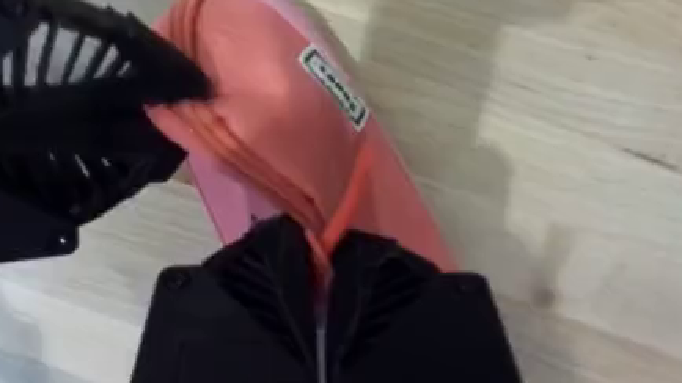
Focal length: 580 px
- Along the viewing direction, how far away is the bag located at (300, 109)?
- around 19.8 cm
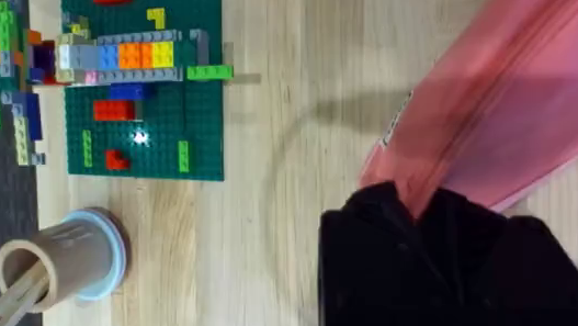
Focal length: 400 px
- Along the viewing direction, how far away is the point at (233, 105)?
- around 31.2 cm
